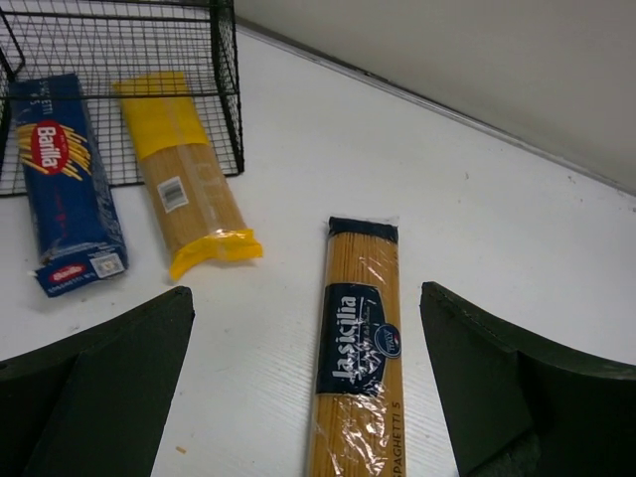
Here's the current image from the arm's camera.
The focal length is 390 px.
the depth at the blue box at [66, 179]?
Its depth is about 0.360 metres.
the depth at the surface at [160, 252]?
Its depth is about 0.387 metres.
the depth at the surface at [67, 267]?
Its depth is about 0.326 metres.
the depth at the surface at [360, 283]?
Its depth is about 0.374 metres.
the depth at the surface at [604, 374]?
Its depth is about 0.063 metres.
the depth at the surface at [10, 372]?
Its depth is about 0.071 metres.
